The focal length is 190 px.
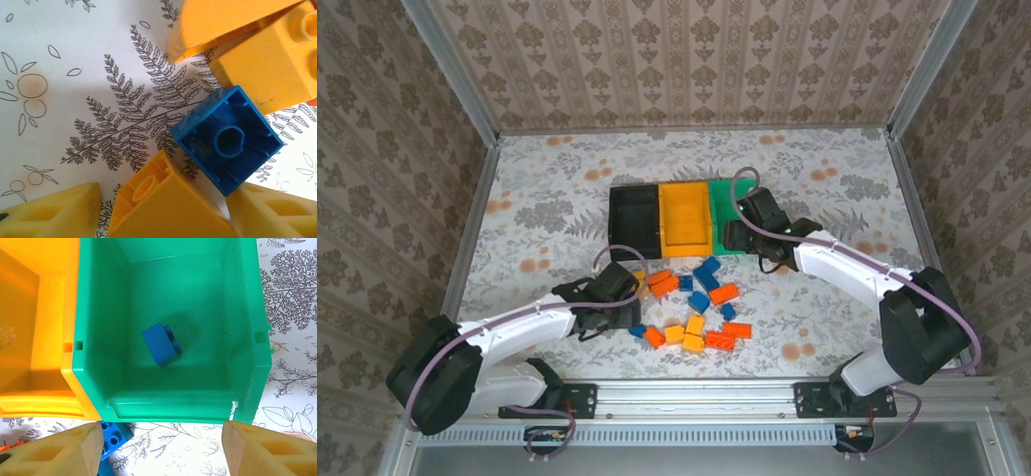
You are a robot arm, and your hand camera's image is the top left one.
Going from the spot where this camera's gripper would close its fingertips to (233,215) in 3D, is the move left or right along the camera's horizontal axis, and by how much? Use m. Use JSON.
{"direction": "right", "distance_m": 0.029}

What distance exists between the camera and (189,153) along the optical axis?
0.072 meters

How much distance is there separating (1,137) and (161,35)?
0.287 feet

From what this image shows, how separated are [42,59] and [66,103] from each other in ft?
0.071

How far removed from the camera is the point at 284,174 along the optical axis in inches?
4.11

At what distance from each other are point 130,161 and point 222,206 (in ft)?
0.179

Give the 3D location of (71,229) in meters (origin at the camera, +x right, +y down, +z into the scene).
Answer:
(-0.028, 0.035, 0.061)

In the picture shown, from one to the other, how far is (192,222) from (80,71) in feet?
0.255

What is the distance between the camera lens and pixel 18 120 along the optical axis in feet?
0.286

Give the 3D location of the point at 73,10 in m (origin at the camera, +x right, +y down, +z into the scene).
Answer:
(-0.038, -0.048, 0.085)

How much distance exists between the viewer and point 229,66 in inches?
3.16

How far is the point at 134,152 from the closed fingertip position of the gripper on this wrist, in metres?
0.023

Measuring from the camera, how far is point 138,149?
95 millimetres

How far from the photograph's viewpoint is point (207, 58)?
9.3cm

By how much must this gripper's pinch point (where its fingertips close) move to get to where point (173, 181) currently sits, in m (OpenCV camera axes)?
(0.003, -0.013, -0.029)

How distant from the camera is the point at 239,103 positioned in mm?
75

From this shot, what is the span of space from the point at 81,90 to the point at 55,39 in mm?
24

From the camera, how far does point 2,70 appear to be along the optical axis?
0.084 meters

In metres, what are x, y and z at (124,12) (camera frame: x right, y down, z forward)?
(-0.016, -0.049, 0.087)

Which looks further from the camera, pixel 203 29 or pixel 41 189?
pixel 41 189

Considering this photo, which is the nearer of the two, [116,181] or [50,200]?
[50,200]

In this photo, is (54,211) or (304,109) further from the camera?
(304,109)

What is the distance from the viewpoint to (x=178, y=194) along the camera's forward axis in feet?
0.213

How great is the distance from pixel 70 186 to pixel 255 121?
8.8 centimetres
